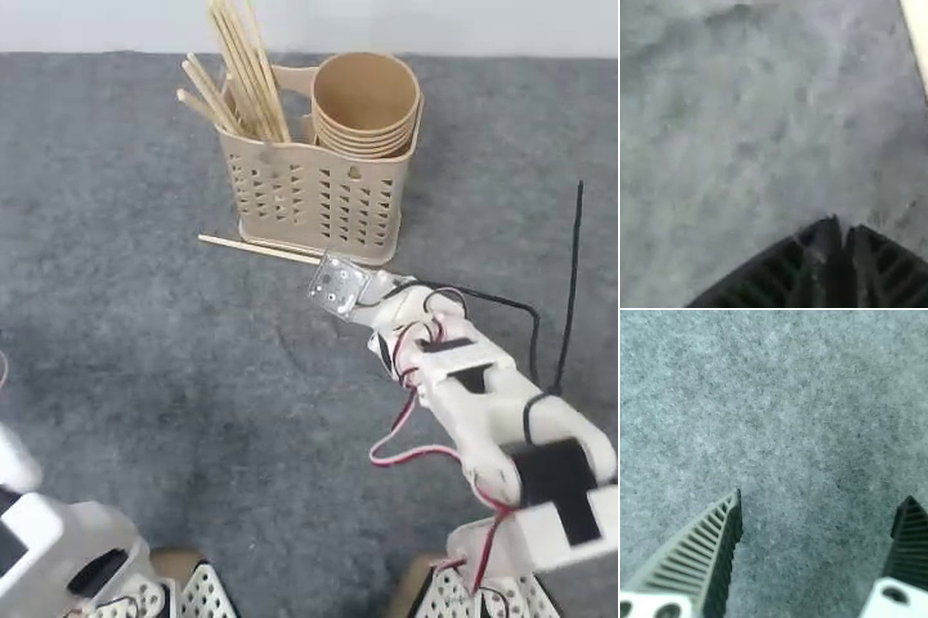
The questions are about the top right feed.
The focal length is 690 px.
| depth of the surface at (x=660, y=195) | 12.9 cm |
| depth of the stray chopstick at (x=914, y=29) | 14.6 cm |
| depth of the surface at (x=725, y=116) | 13.3 cm |
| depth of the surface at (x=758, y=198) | 13.5 cm |
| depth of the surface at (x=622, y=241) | 12.6 cm |
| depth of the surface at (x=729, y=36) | 13.3 cm |
